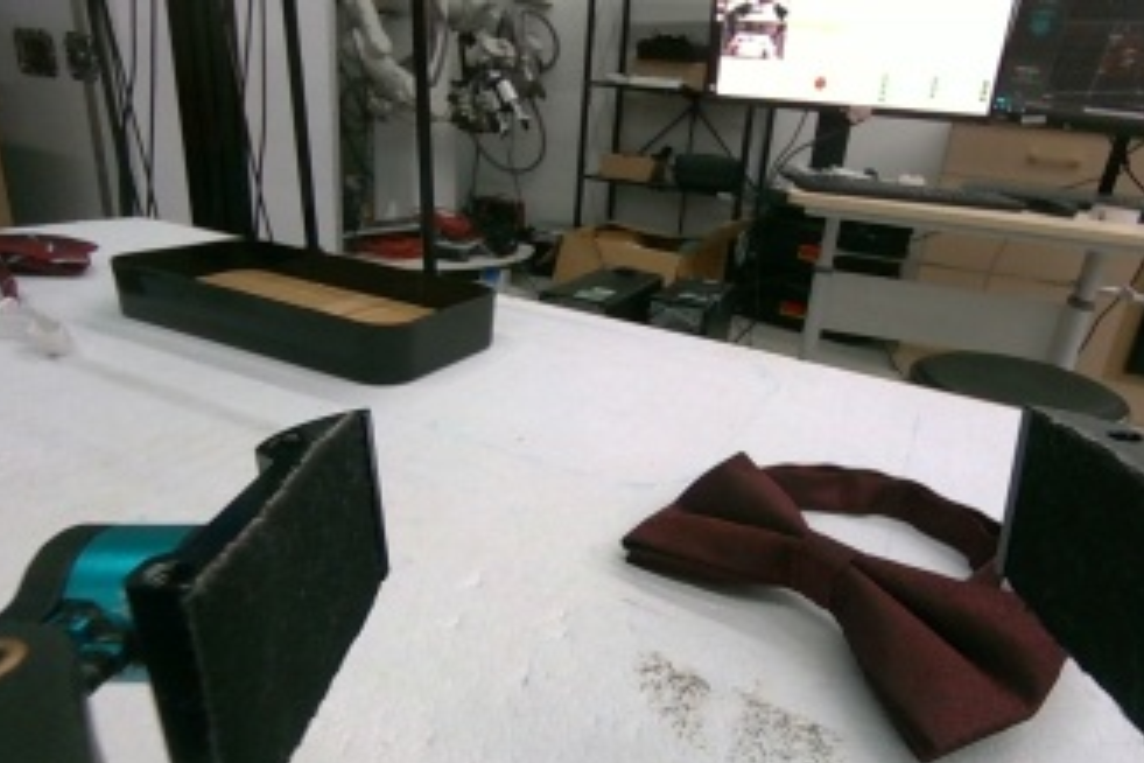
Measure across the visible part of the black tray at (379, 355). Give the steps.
Actual size ~ 20.2 cm
Opposite edges: (118, 273), (489, 346)
Size in the image = sqrt((489 - 118)**2 + (346 - 273)**2) = 378 px
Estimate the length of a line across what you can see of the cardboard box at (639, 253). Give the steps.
Actual size ~ 61.6 cm
Opposite edges: (557, 255), (725, 251)
Size in the image = sqrt((725 - 557)**2 + (255 - 251)**2) = 168 px
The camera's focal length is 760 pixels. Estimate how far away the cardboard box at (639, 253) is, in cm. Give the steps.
Distance from the camera = focal length * actual size / size in the image = 760 * 61.6 / 168 = 278.7 cm
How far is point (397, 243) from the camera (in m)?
2.726
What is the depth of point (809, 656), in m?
0.202
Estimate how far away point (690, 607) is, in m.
0.218
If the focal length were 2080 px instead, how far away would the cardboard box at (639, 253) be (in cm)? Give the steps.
Distance from the camera = focal length * actual size / size in the image = 2080 * 61.6 / 168 = 762.7 cm
